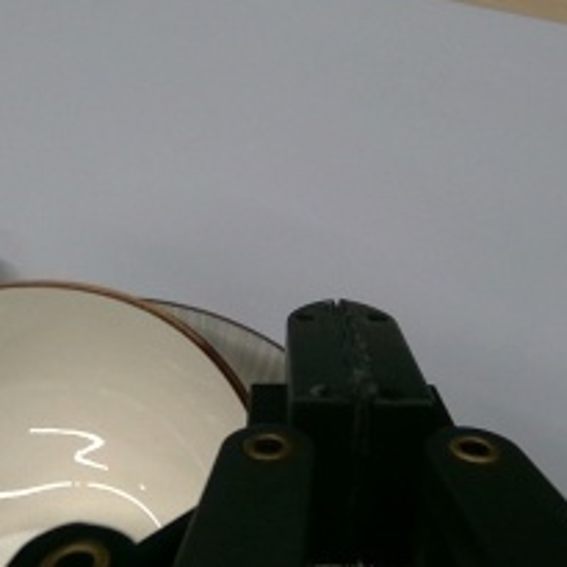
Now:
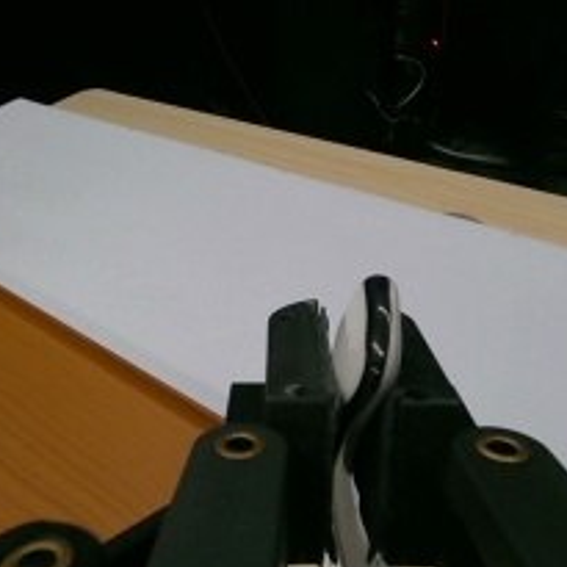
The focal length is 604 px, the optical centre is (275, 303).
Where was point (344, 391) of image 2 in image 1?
on the gripper
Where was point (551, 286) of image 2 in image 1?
[345, 27]
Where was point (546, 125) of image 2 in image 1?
out of view
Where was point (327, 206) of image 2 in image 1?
out of view
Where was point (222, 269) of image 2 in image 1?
out of view
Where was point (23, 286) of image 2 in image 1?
out of view
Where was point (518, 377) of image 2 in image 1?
[301, 133]
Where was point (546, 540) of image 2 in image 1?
on the gripper
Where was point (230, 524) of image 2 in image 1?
on the gripper
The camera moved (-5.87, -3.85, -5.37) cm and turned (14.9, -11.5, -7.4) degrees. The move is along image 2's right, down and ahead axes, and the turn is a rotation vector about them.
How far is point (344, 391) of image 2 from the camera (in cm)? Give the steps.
Same point in image 1: it moves with the camera, so can't triangulate
Depth ~ 8.2 cm
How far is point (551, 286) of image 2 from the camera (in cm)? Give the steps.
Same point in image 1: (345, 27)
Lens distortion: small
Without the rotation = (345, 27) rotated by (-14.9, 11.5, 7.4) degrees = (487, 210)
Shift in y = 210 - 286 = -76 px
Pixels from centre = 210 - 303 = -93 px
Depth = (focal length * move down - pixels from centre * move ahead) / shift = (604 * (-3.85) - (-93) * (-5.37)) / (-76) = (-2325.4 - 499.41) / (-76) = -2824.81 / (-76) = 37.2 cm
